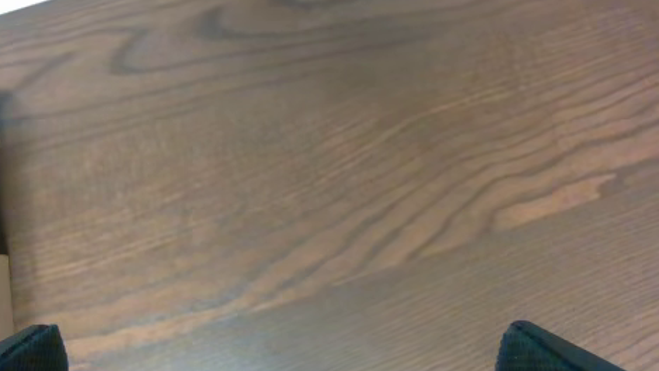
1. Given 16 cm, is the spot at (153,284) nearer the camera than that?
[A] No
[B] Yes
[A] No
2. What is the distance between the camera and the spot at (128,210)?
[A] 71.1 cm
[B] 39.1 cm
[B] 39.1 cm
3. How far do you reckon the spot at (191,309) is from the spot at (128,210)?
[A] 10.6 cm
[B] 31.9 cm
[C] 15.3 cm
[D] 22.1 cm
[A] 10.6 cm
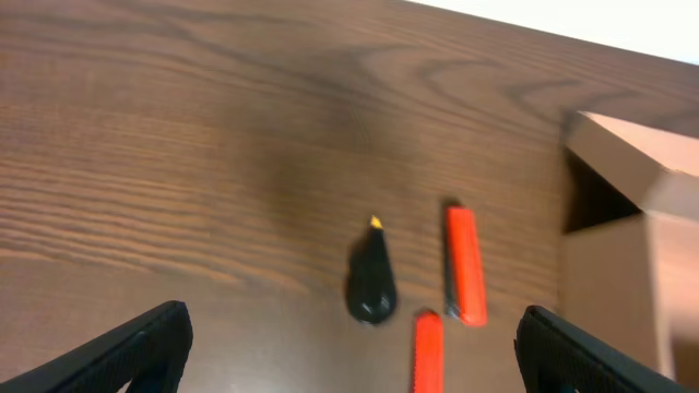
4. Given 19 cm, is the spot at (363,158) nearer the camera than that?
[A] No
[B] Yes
[A] No
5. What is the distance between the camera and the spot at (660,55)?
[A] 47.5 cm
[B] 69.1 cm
[A] 47.5 cm
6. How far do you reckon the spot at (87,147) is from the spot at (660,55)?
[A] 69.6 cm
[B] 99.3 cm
[A] 69.6 cm
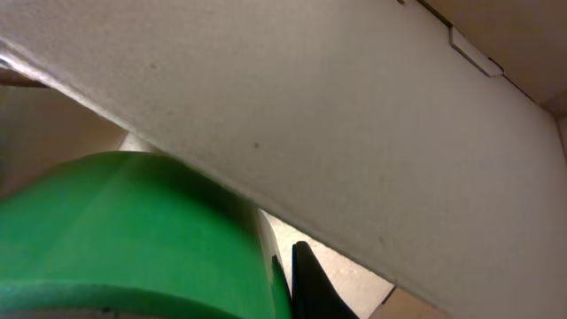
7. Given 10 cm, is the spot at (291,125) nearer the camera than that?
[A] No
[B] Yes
[B] Yes
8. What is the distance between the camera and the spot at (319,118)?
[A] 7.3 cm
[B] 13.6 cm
[A] 7.3 cm
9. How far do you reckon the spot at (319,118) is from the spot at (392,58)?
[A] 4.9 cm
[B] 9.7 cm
[A] 4.9 cm
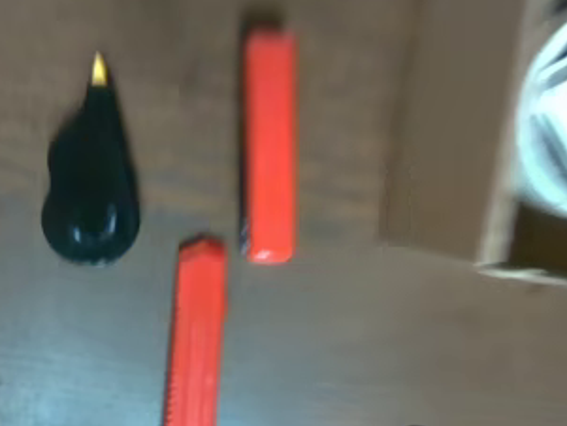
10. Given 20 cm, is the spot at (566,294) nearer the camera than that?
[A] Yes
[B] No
[B] No
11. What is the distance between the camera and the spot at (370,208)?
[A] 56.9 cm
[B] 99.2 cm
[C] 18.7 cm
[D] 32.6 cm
[D] 32.6 cm
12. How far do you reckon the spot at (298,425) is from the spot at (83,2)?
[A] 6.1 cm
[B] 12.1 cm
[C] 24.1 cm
[C] 24.1 cm
